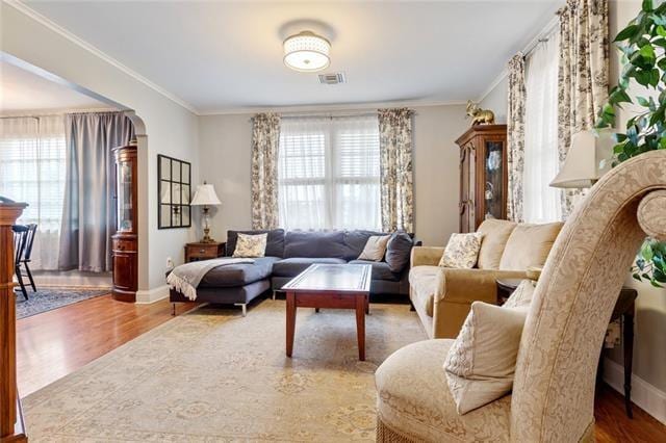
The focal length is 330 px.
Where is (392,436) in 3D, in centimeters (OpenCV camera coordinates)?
(20, 73, 113)

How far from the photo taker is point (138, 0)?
2.55 meters

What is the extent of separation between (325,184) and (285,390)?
356 cm

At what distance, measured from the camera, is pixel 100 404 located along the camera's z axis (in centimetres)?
186

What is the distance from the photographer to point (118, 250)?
425cm

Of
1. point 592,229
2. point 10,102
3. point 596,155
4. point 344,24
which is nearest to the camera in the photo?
point 592,229

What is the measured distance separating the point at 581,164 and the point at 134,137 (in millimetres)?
5152

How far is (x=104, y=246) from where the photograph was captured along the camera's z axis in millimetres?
4859

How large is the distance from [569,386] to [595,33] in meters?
2.32

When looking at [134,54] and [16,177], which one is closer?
[134,54]

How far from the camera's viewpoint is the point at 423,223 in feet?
16.5

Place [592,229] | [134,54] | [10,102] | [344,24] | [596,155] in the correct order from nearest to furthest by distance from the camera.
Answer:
1. [592,229]
2. [596,155]
3. [344,24]
4. [134,54]
5. [10,102]

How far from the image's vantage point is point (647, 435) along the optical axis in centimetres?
159

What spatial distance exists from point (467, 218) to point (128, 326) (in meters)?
3.86

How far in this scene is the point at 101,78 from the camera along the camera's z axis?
11.2 ft

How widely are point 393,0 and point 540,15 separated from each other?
1254 mm

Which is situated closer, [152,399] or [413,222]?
[152,399]

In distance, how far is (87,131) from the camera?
16.2ft

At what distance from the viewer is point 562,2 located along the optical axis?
2576mm

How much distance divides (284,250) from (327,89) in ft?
7.50

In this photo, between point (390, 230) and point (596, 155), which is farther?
point (390, 230)

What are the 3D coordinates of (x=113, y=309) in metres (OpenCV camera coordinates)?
(-2.53, 1.01, 3.84)

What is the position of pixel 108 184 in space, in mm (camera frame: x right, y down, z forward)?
(-3275, -540, 4867)
